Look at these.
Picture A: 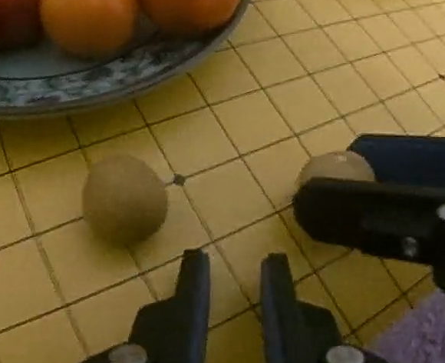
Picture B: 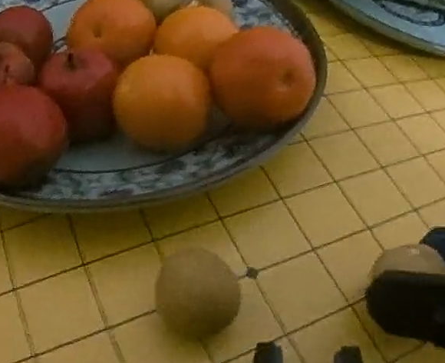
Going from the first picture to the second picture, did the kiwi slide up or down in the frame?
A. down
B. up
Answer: A
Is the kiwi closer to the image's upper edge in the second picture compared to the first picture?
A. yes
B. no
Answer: B
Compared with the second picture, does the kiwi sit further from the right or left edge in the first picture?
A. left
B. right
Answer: B
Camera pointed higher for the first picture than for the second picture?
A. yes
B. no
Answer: B
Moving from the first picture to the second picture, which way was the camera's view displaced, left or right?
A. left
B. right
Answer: A
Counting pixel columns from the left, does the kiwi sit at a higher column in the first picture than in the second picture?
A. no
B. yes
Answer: A
